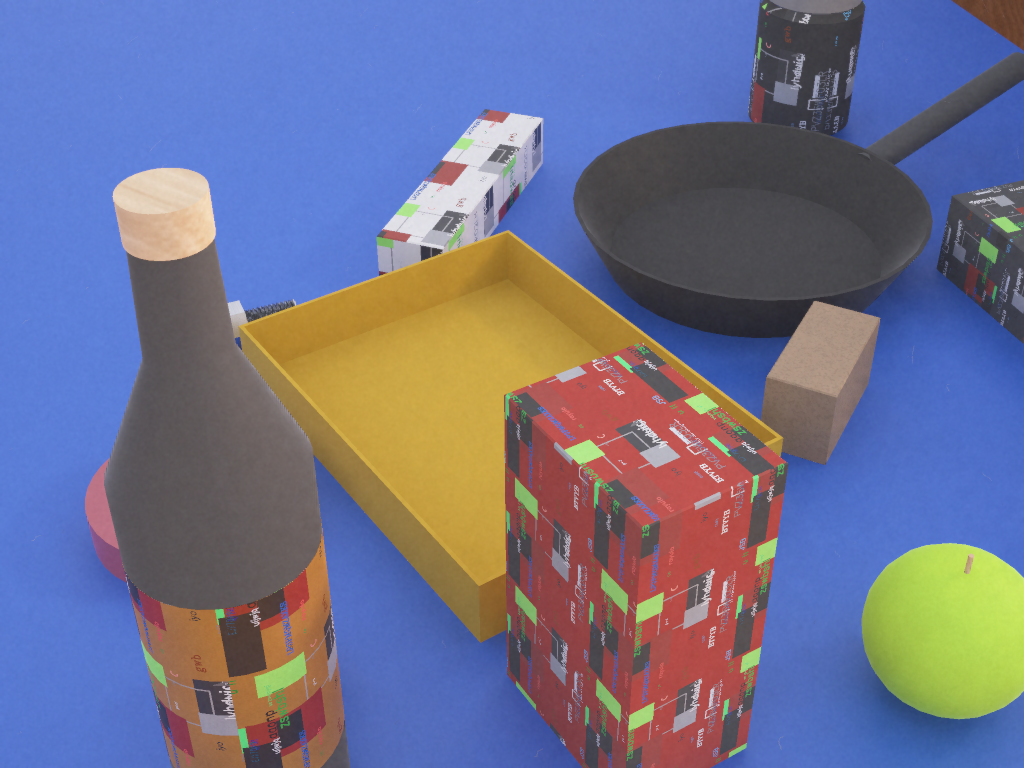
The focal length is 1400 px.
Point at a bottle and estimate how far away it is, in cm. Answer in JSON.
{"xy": [217, 512], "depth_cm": 48.4}
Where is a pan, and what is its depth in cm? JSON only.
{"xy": [765, 215], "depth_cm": 101.5}
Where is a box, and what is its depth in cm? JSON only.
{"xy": [819, 380], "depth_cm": 78.0}
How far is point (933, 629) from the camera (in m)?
0.614
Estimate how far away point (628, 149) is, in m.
1.019
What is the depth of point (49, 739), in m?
0.648
